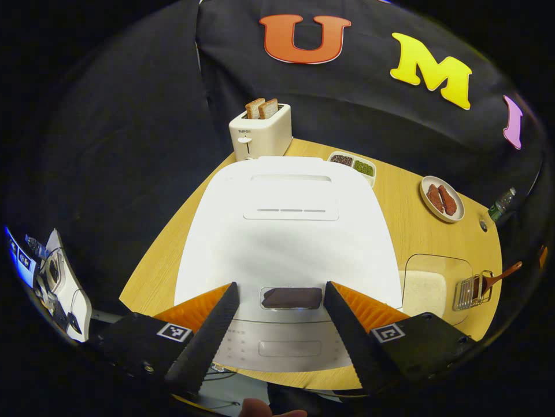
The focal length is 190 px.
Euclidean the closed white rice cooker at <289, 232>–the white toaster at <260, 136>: 0.312 m
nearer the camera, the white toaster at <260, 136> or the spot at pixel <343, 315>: the spot at pixel <343, 315>
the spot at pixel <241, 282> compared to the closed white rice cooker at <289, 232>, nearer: the spot at pixel <241, 282>
